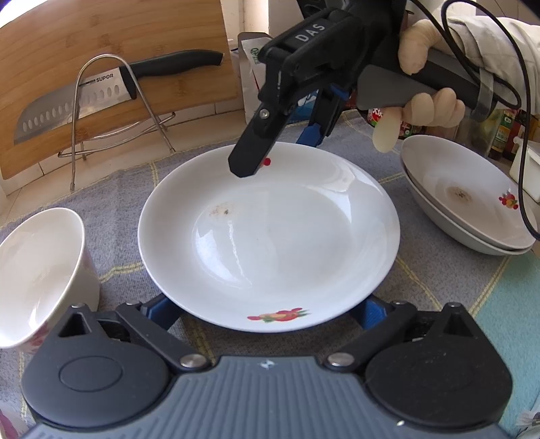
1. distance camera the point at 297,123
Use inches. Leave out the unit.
13.4
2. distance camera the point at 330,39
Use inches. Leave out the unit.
3.7
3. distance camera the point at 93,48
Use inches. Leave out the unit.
7.9
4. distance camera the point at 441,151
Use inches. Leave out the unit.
9.9
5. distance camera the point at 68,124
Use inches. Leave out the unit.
8.6
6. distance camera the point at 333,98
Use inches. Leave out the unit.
7.4
